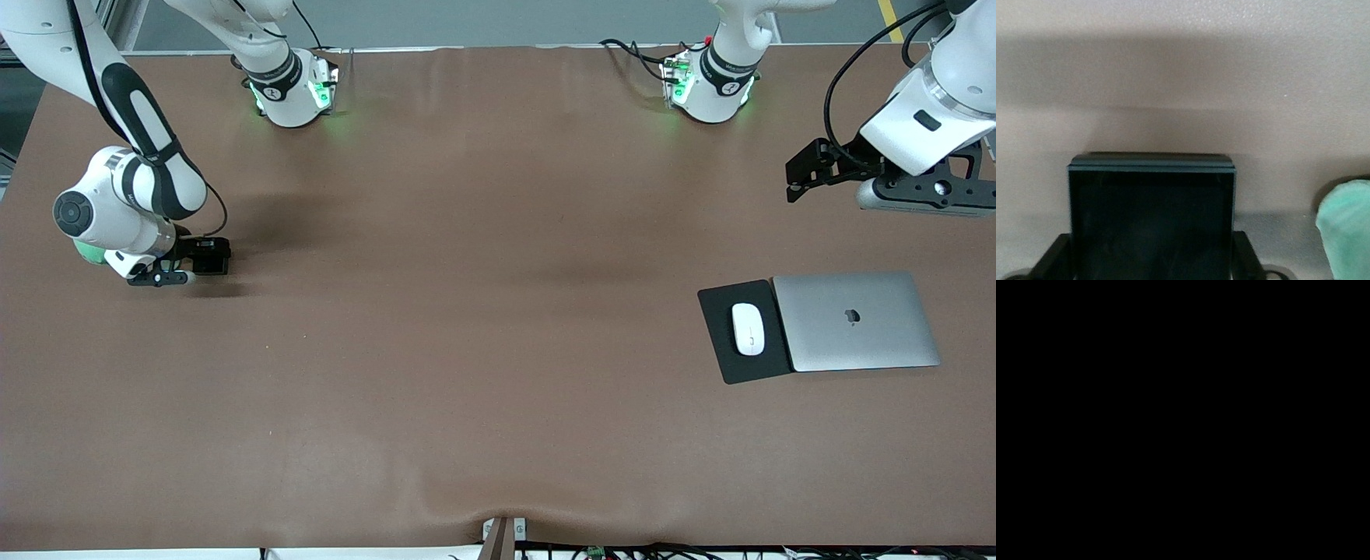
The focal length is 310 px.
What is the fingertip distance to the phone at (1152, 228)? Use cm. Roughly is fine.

3 centimeters

